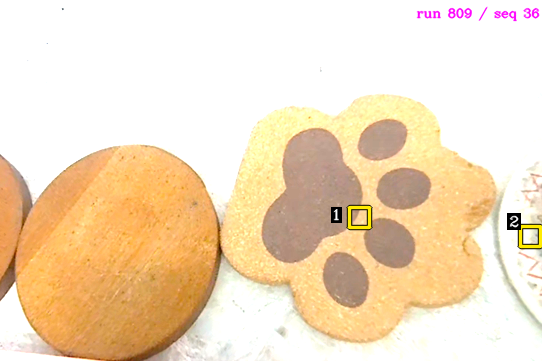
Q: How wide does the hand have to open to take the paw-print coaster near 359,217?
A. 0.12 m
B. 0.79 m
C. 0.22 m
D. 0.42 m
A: A.
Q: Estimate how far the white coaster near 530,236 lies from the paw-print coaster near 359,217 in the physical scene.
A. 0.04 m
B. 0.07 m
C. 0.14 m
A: B.
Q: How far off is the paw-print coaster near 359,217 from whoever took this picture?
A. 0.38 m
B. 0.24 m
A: B.
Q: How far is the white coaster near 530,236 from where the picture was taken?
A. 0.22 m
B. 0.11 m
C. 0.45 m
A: A.
